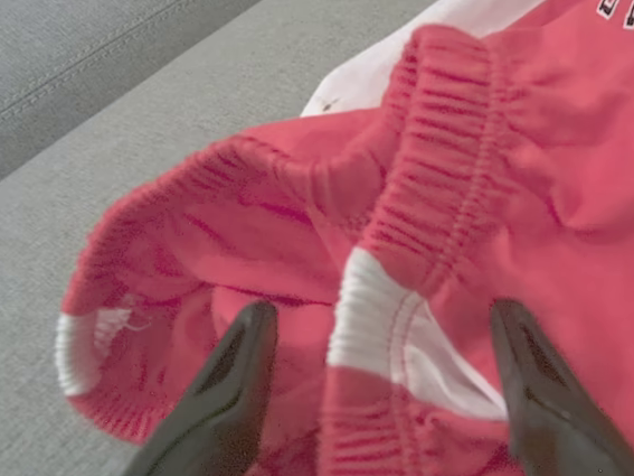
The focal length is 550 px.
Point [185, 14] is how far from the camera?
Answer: The camera sees point [185, 14] at a depth of 43.7 centimetres.
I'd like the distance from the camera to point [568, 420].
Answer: The camera's distance to point [568, 420] comes out to 7.1 centimetres.
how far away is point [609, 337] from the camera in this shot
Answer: Seen from the camera, point [609, 337] lies at a depth of 9.7 centimetres.
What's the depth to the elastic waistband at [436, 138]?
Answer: Seen from the camera, the elastic waistband at [436, 138] lies at a depth of 10.4 centimetres.
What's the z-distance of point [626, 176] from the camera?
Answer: The camera sees point [626, 176] at a depth of 10.5 centimetres.
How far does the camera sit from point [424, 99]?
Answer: Point [424, 99] appears at a camera distance of 10.6 centimetres.
